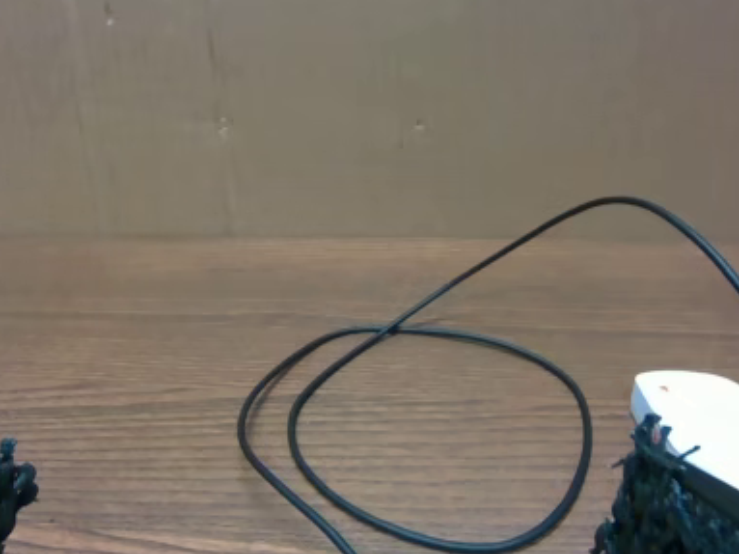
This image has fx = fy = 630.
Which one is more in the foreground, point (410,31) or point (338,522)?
Point (338,522).

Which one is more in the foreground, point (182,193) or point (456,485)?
Point (456,485).

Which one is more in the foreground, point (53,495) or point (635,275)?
Point (53,495).

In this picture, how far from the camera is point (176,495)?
34.0 centimetres.

